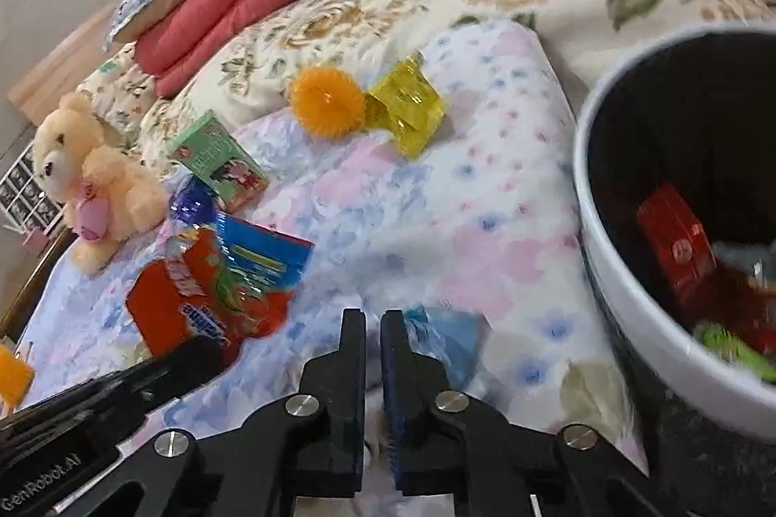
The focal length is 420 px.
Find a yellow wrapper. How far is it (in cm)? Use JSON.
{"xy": [403, 101], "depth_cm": 27.2}
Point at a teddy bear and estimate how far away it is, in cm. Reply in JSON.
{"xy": [110, 197], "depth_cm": 46.1}
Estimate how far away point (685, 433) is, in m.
0.089
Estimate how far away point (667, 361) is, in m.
0.095
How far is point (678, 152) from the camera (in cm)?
18.9
